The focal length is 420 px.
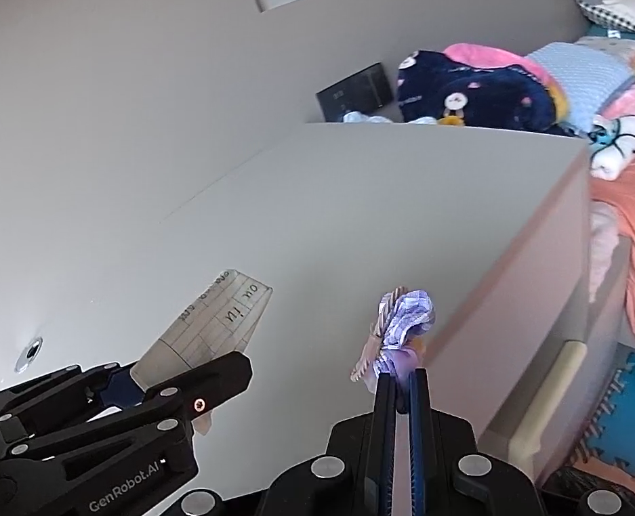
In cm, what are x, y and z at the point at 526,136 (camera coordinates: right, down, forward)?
(21.9, -13.5, 39.4)

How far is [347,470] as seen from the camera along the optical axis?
3.10 inches

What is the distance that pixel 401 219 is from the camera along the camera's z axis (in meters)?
0.36

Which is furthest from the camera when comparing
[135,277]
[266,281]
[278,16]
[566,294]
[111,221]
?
[278,16]

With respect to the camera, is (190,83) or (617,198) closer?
(190,83)

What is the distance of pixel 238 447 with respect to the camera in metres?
0.24

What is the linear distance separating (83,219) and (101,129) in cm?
12.9

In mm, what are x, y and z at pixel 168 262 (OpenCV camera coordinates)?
(-185, 3, 490)

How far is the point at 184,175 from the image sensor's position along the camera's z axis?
2.050 feet

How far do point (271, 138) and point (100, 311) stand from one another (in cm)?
39.9

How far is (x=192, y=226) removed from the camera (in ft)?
1.79

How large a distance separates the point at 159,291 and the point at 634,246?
0.79 m

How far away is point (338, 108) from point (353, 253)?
19.40 inches

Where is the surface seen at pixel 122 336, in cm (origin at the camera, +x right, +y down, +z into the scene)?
(-21.0, 7.8, 40.2)

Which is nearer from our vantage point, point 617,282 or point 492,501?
point 492,501

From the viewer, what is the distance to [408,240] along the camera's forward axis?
1.082 ft

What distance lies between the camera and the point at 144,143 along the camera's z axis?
571 millimetres

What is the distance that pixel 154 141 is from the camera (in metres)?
0.58

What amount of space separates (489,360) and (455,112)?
477mm

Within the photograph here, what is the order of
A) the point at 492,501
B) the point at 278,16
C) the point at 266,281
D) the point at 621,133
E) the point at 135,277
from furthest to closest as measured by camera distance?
the point at 621,133 → the point at 278,16 → the point at 135,277 → the point at 266,281 → the point at 492,501

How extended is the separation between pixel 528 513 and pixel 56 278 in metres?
0.64

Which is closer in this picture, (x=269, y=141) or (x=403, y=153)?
(x=403, y=153)

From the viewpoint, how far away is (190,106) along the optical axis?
59.8 cm
